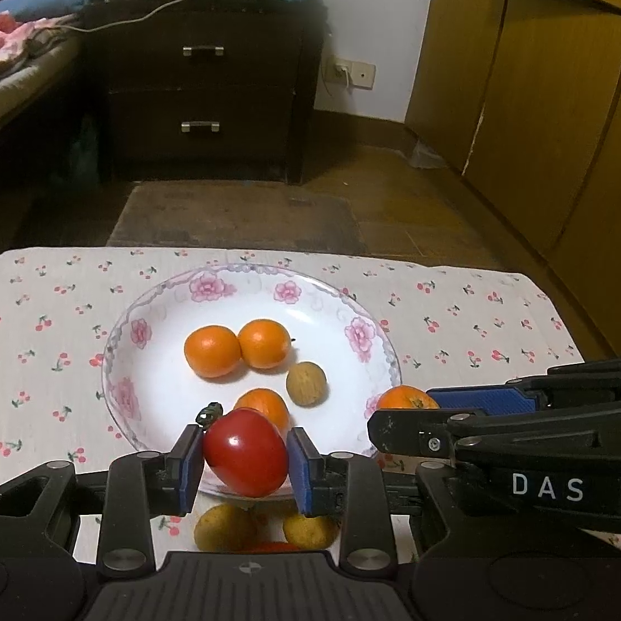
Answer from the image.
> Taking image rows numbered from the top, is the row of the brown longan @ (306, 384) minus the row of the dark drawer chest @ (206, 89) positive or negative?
positive
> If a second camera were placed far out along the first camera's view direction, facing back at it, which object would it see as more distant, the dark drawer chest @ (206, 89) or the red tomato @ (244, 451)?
the red tomato
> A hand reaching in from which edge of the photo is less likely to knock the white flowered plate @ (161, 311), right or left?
right
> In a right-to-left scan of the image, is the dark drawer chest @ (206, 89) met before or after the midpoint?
after
